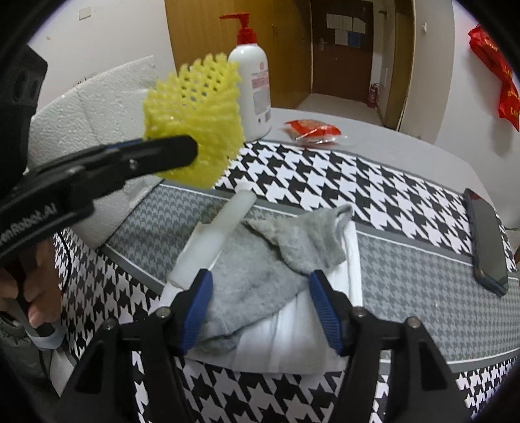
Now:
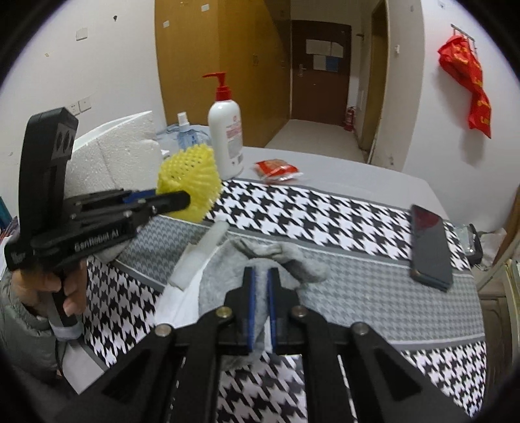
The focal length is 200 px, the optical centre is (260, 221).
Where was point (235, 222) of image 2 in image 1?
[263, 193]
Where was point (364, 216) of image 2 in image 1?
[422, 196]
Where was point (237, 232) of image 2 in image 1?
[267, 206]
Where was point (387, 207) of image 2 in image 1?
[442, 187]
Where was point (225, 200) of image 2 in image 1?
[249, 165]
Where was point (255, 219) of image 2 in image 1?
[291, 189]
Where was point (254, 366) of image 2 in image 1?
[291, 409]
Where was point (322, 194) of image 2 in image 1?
[372, 164]
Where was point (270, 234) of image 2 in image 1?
[313, 211]
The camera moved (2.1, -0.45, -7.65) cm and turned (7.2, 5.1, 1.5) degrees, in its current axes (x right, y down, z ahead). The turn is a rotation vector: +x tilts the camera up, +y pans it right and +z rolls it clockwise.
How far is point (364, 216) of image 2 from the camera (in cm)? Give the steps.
In image 1: (422, 196)
Lens distortion: too large to triangulate
Depth ≈ 28.2 cm
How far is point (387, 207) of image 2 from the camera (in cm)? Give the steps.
In image 1: (442, 187)
Lens distortion: too large to triangulate
Depth ≈ 29.9 cm
